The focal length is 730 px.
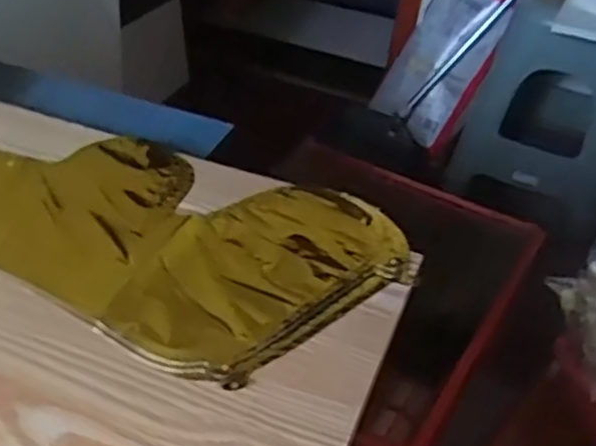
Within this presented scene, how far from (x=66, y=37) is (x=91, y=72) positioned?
11.8cm

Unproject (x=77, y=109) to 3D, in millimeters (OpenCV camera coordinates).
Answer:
(-233, -121, 749)

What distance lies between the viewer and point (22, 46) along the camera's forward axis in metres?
1.790

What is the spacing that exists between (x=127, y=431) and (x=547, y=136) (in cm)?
228.3

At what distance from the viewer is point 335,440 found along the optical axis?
409mm

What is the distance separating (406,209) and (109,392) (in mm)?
695

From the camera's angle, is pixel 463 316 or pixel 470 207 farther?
pixel 470 207

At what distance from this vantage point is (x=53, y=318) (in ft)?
1.496

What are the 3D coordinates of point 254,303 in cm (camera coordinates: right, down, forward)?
(-2.9, 5.3, 47.6)

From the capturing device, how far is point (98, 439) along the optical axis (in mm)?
392

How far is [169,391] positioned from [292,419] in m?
0.074

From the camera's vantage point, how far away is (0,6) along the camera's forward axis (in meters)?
1.770

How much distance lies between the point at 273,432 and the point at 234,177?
263 mm

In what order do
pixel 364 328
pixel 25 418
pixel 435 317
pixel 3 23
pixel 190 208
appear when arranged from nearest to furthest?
1. pixel 25 418
2. pixel 364 328
3. pixel 190 208
4. pixel 435 317
5. pixel 3 23

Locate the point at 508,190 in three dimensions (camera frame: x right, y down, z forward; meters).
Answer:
(0.583, -0.091, 2.138)

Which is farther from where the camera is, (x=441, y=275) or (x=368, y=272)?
(x=441, y=275)

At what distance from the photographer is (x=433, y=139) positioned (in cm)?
249.0

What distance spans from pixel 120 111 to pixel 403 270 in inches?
14.40

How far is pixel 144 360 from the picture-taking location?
1.439 feet

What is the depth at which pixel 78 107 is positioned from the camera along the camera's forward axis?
74.7 centimetres

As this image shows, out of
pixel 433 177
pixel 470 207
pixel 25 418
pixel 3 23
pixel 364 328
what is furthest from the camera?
pixel 433 177

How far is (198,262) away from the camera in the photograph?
487 mm
